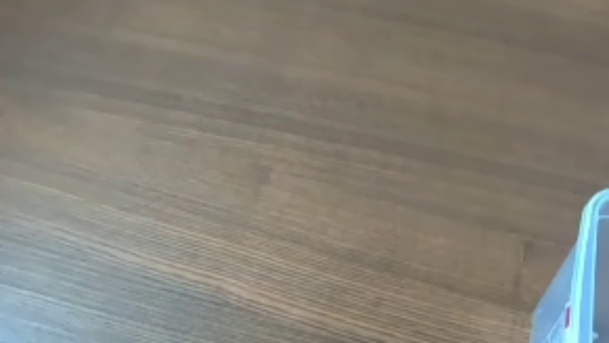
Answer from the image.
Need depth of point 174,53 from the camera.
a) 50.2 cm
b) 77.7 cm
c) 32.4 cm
a)
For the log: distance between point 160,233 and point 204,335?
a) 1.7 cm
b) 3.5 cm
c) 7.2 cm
c)
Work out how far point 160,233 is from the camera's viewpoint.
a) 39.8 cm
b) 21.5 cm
a)
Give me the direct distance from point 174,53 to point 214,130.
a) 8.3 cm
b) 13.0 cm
a)
